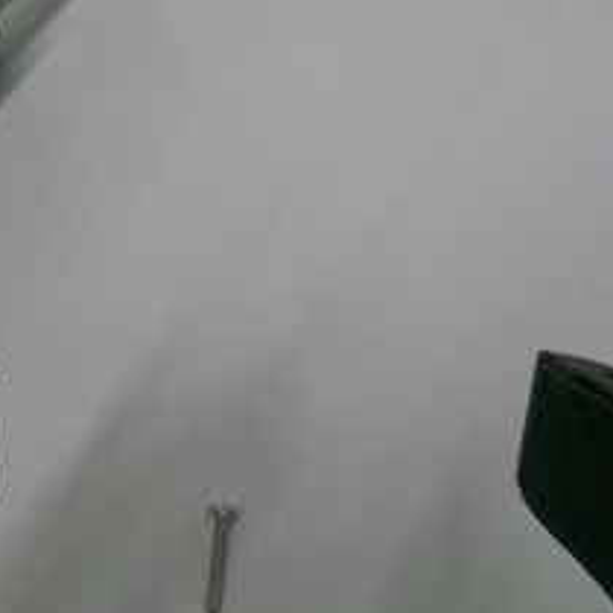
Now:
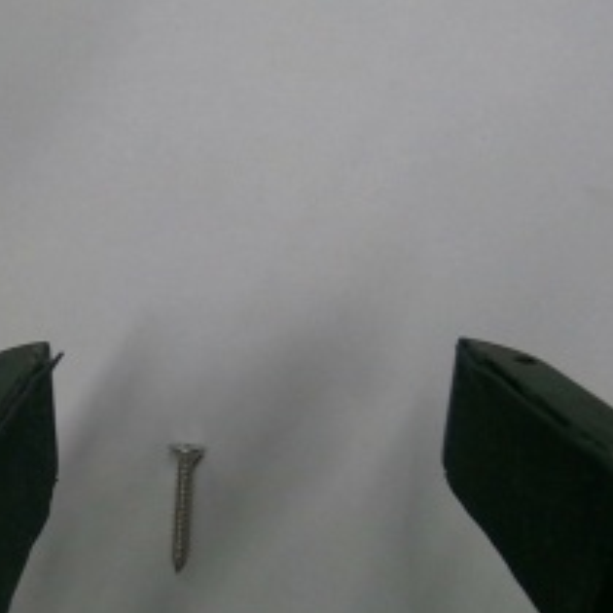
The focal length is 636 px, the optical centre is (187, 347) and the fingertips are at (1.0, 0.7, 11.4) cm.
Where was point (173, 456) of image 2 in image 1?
[211, 516]
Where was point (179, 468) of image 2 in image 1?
[216, 528]
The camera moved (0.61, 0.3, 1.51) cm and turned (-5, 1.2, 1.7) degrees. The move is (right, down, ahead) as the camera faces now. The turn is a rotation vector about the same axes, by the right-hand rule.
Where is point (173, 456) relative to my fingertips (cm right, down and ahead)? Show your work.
In image 1: (211, 516)
Lens distortion: small
With the camera's turn undone = (211, 516) rotated by (5, -1.2, -1.7) degrees = (201, 457)
Parallax in x = 201 − 173 = 28 px
Pixels from centre = 201 − 187 = 14 px
Depth = (focal length × move right − pixels from centre × move ahead) / parallax = (636 × 0.61 − 14 × 1.51) / 28 = (387.96 − 21.14) / 28 = 366.82 / 28 = 13.1 cm
Right of the camera = (x − centre x) × depth / focal length = (173 − 187) × 13.1 / 636 = -0.3 cm
Down from the camera = (y − centre y) × depth / focal length = (456 − 347) × 13.1 / 636 = 2.2 cm
From the fingertips = (right, down, depth) − fingertips = (-0.3, 2.2, 13.1) − (1.0, 0.7, 11.4) = (-1.3, 1.5, 1.7) cm
Between the fingers? no
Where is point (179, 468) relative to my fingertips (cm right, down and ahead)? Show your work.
In image 1: (216, 528)
Lens distortion: small
With the camera's turn undone = (216, 528) rotated by (5, -1.2, -1.7) degrees = (207, 468)
Parallax in x = 207 − 179 = 28 px
Pixels from centre = 207 − 187 = 20 px
Depth = (focal length × move right − pixels from centre × move ahead) / parallax = (636 × 0.61 − 20 × 1.51) / 28 = (387.96 − 30.2) / 28 = 357.76 / 28 = 12.8 cm
Right of the camera = (x − centre x) × depth / focal length = (179 − 187) × 12.8 / 636 = -0.2 cm
Down from the camera = (y − centre y) × depth / focal length = (468 − 347) × 12.8 / 636 = 2.4 cm
From the fingertips = (right, down, depth) − fingertips = (-0.2, 2.4, 12.8) − (1.0, 0.7, 11.4) = (-1.2, 1.7, 1.4) cm
Between the fingers? no
